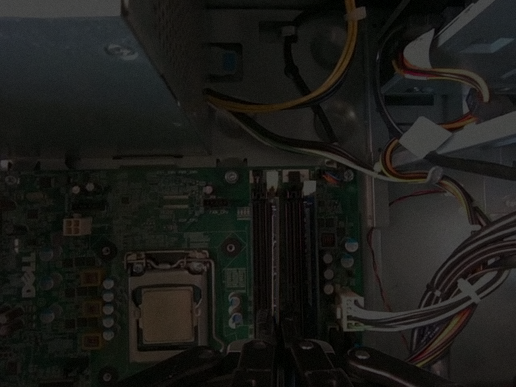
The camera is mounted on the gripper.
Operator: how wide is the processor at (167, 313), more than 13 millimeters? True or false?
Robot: true
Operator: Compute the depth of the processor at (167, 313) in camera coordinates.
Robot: 188 millimeters
